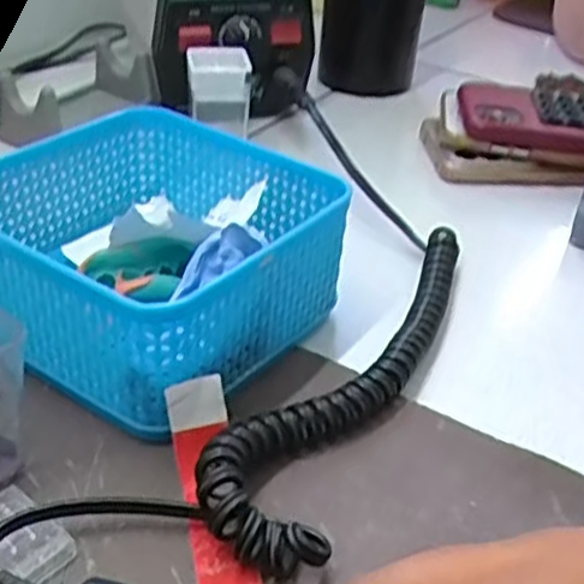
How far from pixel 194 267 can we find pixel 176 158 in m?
0.106

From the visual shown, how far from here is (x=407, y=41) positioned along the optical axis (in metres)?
0.593

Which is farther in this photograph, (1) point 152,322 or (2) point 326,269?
(2) point 326,269

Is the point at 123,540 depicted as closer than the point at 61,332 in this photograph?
Yes

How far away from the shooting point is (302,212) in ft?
1.247

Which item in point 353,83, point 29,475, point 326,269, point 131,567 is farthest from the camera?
point 353,83

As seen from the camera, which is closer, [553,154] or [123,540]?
[123,540]

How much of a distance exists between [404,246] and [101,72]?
0.820 ft

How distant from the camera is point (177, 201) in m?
0.423

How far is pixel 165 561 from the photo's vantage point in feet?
0.874

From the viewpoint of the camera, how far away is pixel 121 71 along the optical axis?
0.542m

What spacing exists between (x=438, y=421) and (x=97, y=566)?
144mm

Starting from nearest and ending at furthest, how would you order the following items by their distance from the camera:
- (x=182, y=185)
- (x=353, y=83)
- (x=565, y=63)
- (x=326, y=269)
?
(x=326, y=269)
(x=182, y=185)
(x=353, y=83)
(x=565, y=63)

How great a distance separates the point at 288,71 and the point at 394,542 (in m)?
0.343

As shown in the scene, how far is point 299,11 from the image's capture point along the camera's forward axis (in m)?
0.525

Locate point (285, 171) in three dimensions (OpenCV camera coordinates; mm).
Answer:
(-3, -55, 378)

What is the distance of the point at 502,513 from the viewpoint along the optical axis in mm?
293

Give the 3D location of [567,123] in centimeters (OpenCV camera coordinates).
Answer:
(16.6, -10.1, 50.3)

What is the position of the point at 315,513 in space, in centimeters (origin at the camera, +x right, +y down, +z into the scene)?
(0.8, 7.8, 28.6)

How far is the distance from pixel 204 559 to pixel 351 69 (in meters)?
0.410

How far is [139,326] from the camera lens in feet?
0.915

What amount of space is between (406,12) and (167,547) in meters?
0.436

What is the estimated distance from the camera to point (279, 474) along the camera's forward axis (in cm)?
30.2
